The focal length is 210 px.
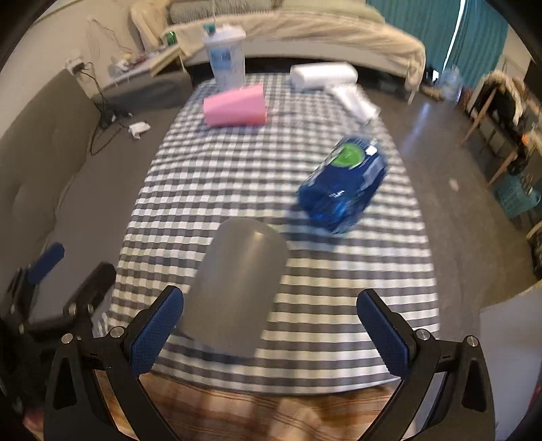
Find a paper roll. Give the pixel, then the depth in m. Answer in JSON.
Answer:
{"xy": [324, 75], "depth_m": 0.339}

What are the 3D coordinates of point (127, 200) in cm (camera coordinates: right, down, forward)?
(-42.9, -8.0, 51.4)

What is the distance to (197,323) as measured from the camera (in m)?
0.125

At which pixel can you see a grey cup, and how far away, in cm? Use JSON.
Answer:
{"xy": [237, 288], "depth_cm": 14.0}

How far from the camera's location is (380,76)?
1351 mm

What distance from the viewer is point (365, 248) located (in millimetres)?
215

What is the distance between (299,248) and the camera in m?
0.219

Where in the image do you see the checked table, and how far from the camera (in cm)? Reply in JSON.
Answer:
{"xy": [237, 176], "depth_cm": 26.3}

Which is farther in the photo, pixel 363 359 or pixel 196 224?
pixel 196 224

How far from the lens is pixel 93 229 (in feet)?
1.556

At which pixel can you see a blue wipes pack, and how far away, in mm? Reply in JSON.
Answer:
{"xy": [342, 190], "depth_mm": 178}

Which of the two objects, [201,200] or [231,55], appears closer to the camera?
[201,200]

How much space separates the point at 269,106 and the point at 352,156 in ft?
0.750

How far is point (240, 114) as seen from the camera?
282 millimetres

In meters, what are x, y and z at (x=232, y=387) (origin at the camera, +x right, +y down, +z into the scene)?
(-0.037, 0.152, 0.155)

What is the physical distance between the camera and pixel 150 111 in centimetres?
71.5

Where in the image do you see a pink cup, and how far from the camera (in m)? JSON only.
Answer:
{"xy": [235, 107], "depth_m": 0.274}

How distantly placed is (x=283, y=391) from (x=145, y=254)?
21.1 cm

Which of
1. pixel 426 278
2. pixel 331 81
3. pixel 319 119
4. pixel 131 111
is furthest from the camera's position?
pixel 131 111

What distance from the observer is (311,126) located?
0.308 meters

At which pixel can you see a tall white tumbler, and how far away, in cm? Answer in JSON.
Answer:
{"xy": [225, 58], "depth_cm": 29.4}

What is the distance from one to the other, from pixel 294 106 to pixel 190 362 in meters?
0.416

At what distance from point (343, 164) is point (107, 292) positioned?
0.738 ft
